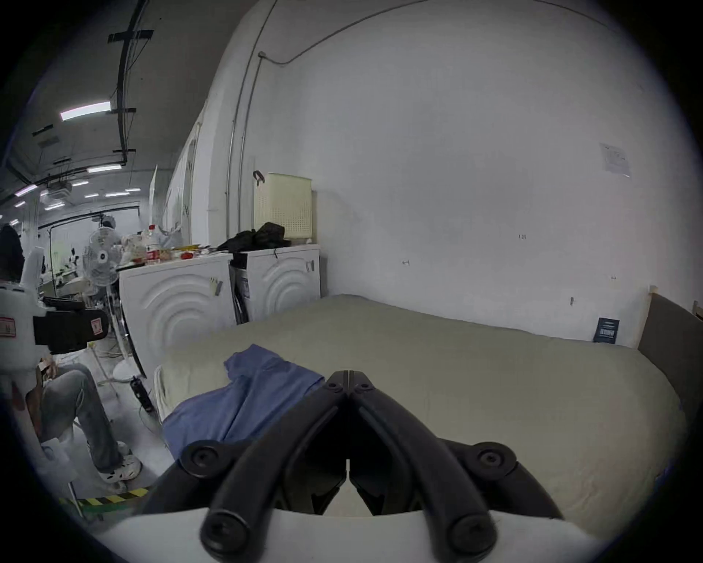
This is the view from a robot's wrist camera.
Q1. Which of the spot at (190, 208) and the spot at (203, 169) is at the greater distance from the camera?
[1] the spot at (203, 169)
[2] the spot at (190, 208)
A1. 2

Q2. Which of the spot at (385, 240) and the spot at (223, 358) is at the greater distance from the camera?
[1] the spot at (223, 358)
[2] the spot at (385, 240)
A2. 2

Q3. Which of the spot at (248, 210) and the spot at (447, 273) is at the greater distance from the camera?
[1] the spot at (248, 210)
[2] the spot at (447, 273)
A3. 1

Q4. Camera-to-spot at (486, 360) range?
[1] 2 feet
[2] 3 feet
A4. 1

